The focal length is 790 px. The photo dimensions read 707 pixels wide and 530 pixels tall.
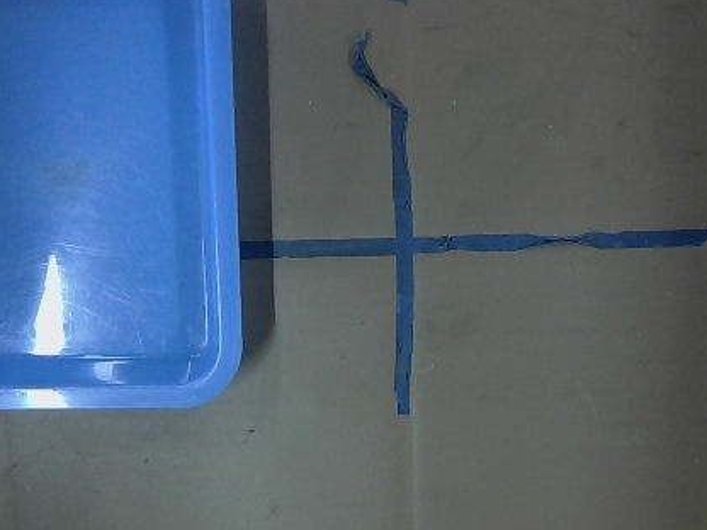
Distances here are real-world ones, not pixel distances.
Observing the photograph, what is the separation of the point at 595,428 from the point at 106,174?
0.326m

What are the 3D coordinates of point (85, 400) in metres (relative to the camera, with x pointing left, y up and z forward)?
(0.150, -0.076, 0.445)

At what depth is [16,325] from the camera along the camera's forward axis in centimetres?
47.4

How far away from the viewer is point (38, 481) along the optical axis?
1.593 ft

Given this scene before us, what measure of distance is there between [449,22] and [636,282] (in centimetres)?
18.4

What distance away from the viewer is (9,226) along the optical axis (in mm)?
467

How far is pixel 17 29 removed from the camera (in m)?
0.454

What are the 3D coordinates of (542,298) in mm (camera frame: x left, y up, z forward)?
(-112, -20, 462)

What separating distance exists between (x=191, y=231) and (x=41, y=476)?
0.179 m

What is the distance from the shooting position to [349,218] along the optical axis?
460 millimetres

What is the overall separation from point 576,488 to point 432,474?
0.090 meters

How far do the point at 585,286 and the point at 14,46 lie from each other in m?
0.351

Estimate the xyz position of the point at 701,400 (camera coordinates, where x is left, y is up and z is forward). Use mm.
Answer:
(-210, -81, 467)

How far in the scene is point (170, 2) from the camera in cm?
45.0

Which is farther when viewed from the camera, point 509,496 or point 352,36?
point 509,496

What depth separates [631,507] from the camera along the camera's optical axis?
1.562 feet

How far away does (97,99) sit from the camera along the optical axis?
457mm

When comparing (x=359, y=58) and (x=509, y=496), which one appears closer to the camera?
(x=359, y=58)

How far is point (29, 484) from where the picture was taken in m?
0.486

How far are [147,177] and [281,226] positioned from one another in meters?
0.081
